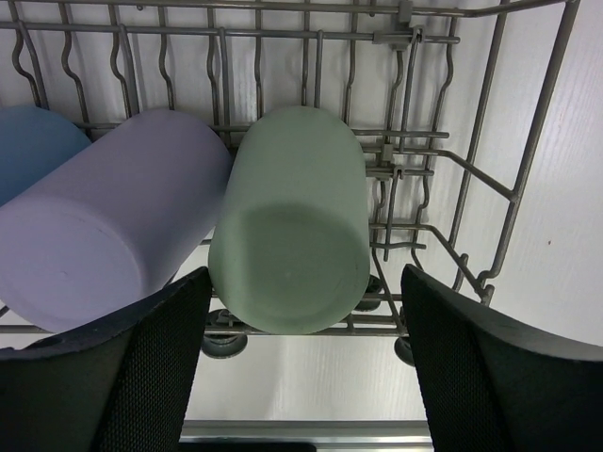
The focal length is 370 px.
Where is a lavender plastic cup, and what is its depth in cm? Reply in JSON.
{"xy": [97, 235], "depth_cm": 12.7}
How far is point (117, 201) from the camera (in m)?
0.136
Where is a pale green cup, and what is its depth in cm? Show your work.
Position in the image: (289, 266)
Edges: (220, 220), (367, 220)
Apparent size = 367 − 220 = 147 px
Real size ≈ 5.6 cm
Depth = focal length × real size / apparent size = 370 × 5.6 / 147 = 14.1 cm
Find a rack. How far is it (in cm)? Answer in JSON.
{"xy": [405, 38], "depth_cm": 22.0}
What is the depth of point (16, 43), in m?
0.222
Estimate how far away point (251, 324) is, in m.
0.145
